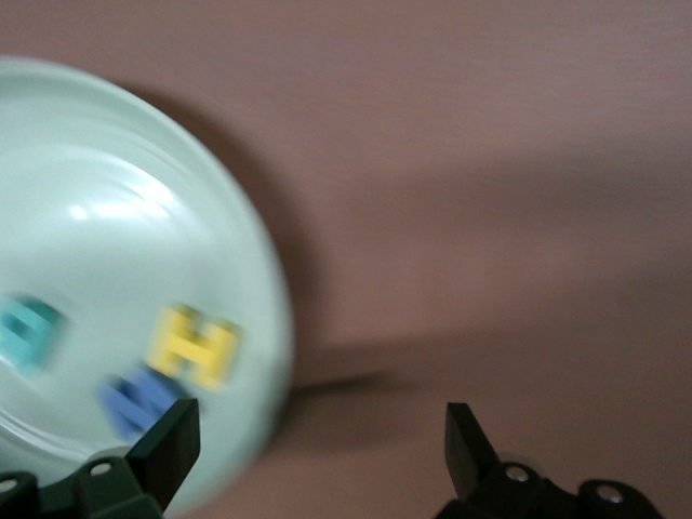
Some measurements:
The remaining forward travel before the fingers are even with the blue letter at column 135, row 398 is 3cm.
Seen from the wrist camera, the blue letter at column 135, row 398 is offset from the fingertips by 9cm left.
